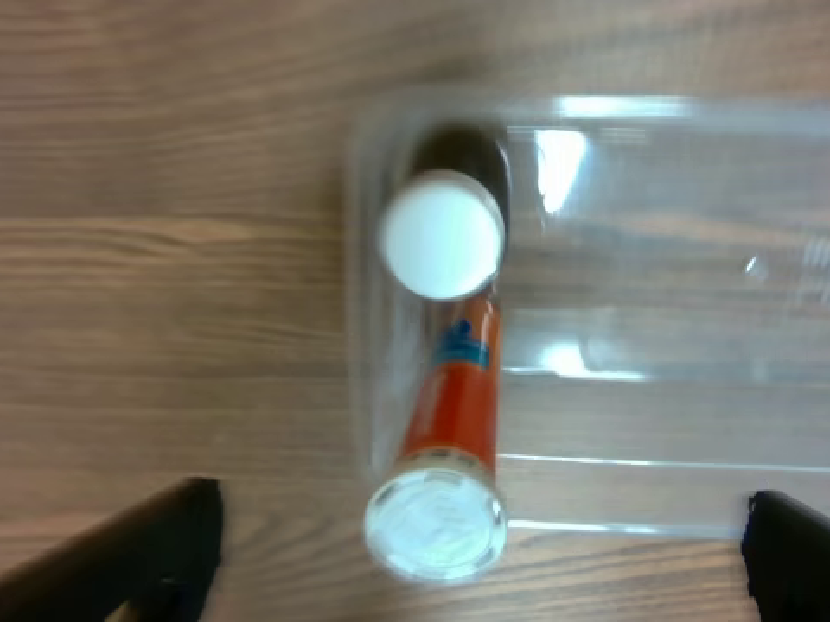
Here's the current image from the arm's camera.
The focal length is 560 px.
Is the container @ (765, 279) less than 5 in away from the gripper tips or not?
[A] No
[B] Yes
Answer: [A] No
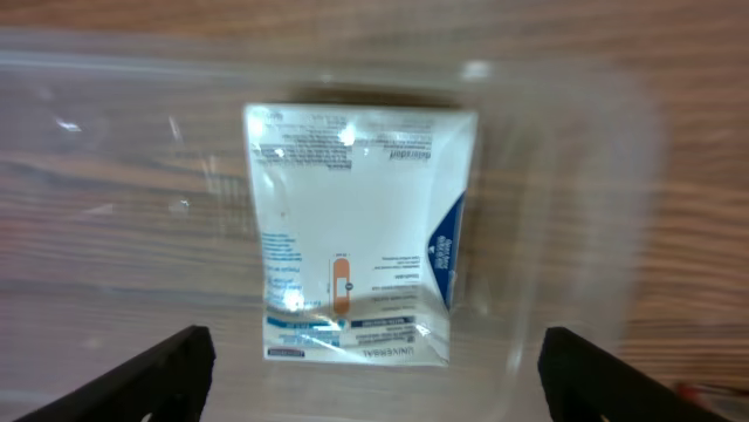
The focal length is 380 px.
Is the container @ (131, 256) less than 3.7 in away from the gripper tips or not?
[A] Yes
[B] No
Answer: [B] No
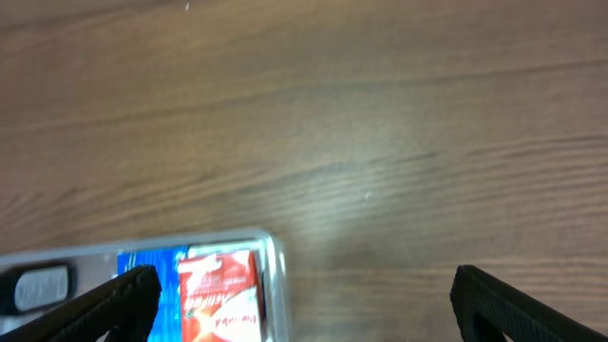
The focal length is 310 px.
Is the red box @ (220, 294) less than 14 in away from the gripper tips or not?
[A] Yes
[B] No
Answer: [A] Yes
